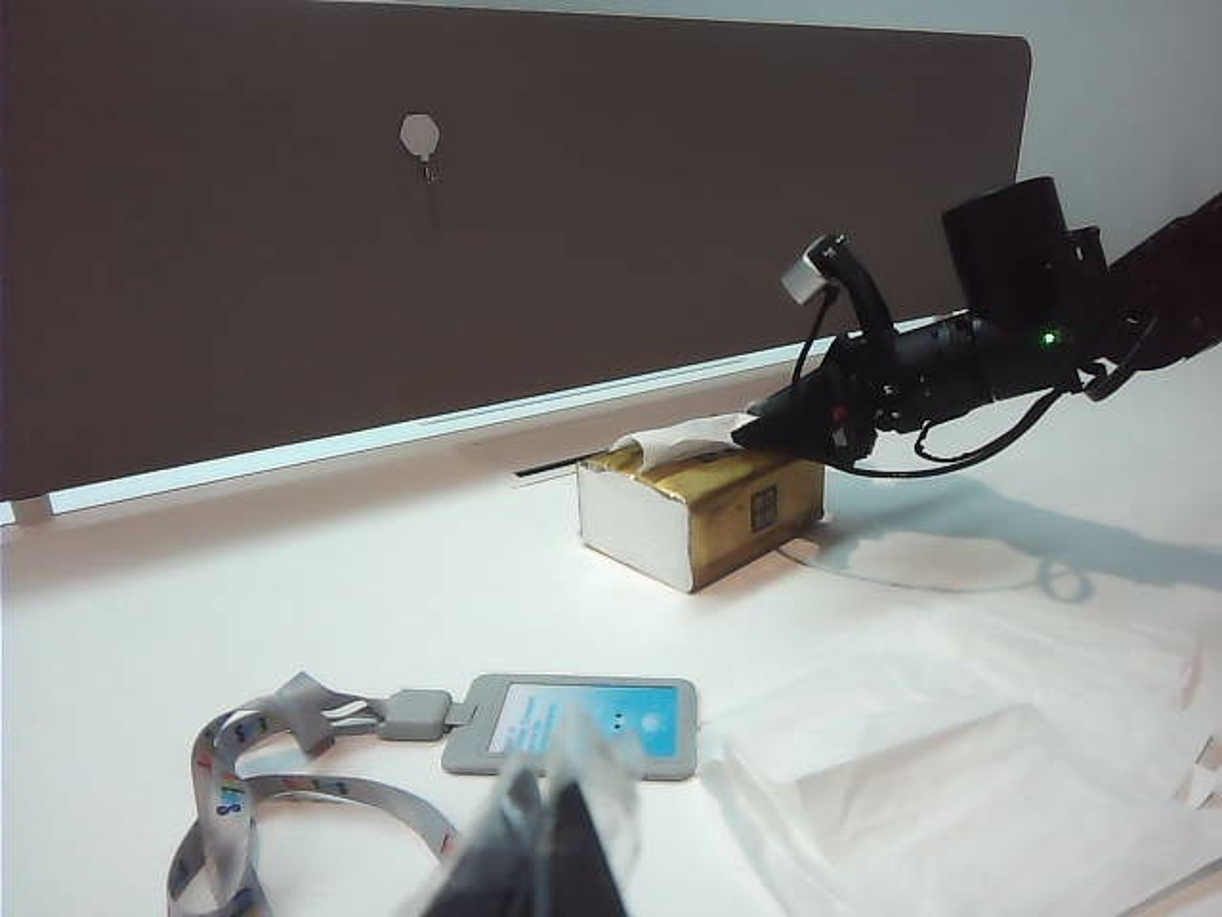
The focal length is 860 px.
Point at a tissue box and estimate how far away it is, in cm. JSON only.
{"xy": [690, 520], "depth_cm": 49.0}
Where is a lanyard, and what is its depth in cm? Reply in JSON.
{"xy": [312, 711], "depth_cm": 37.5}
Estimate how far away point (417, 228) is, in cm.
69.9
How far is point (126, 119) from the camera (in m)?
0.572
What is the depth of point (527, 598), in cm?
50.6
